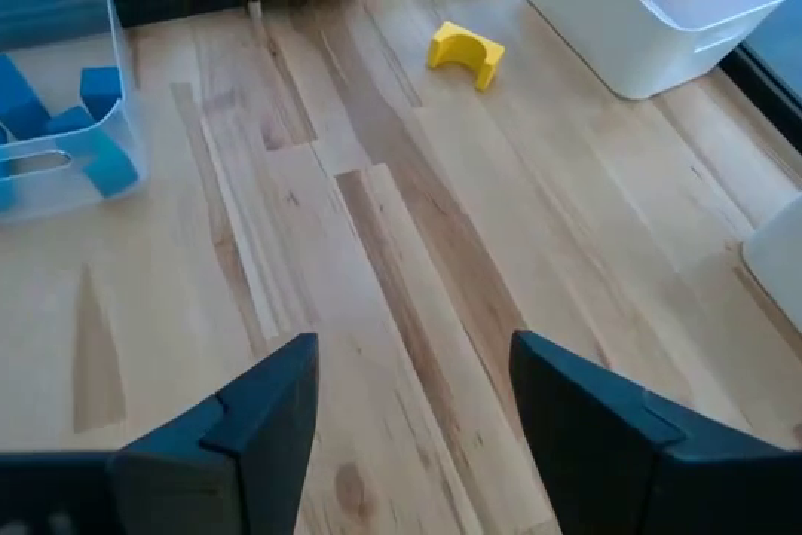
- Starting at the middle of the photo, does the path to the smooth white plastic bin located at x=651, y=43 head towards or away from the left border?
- away from
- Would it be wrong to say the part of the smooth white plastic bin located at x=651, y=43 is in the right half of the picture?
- no
